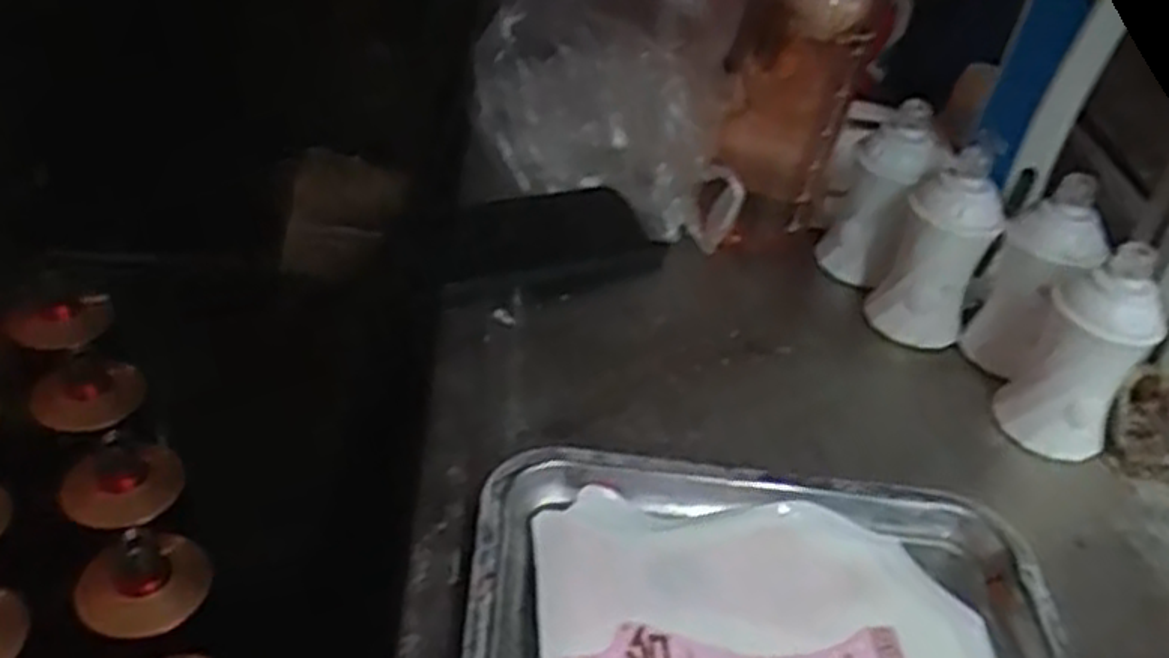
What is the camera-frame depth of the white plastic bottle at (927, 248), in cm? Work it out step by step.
Edge pixels: (983, 149), (900, 344)
Physical size across the line of sight ~ 12.6 cm
Apparent size = sqrt((983 - 900)**2 + (344 - 149)**2) = 212 px
Focal length ~ 1050 px
Depth = focal length * physical size / apparent size = 1050 * 12.6 / 212 = 62.4 cm
